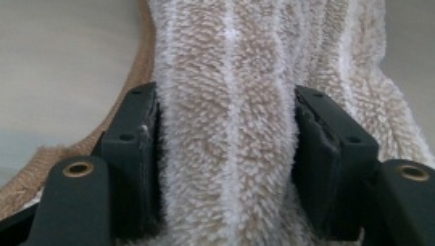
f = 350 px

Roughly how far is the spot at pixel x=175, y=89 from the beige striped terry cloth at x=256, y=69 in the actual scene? 2.1 cm.
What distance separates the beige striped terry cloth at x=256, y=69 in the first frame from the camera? 8.8 cm.
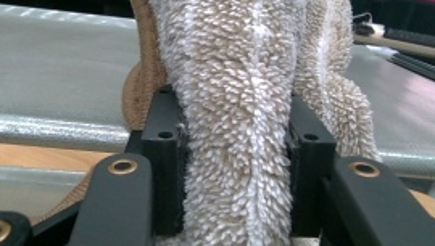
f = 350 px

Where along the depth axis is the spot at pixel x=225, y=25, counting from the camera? 8.9 cm.
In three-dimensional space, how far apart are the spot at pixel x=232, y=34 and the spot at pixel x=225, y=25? 0.3 cm.
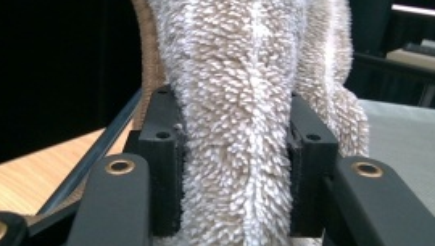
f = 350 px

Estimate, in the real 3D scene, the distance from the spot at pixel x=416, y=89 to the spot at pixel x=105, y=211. 178.0 cm.
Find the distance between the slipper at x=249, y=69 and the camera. 8.7 cm.
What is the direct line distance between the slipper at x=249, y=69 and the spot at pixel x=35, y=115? 130.6 cm.
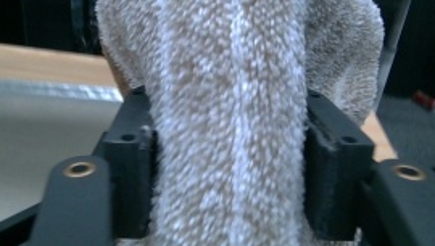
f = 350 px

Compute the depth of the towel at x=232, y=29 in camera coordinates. 7.9 cm.
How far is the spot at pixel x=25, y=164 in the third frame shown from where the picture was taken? 49.7 cm.
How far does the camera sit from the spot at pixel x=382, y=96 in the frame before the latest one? 172.8 cm.
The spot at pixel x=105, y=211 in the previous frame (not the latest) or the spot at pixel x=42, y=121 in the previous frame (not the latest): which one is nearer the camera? The spot at pixel x=105, y=211 in the previous frame (not the latest).
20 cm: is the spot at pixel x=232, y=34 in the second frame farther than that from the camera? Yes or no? No.
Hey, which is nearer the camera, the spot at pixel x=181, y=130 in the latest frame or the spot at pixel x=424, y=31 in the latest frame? The spot at pixel x=181, y=130 in the latest frame.
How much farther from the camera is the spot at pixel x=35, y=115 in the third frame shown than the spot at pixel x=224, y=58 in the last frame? 113.5 cm.
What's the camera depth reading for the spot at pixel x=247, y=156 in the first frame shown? 8.0 cm.
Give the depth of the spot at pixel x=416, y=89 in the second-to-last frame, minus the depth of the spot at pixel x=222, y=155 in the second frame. 150.7 cm.
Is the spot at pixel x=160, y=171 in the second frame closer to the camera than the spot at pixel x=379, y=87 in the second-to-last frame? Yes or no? Yes.
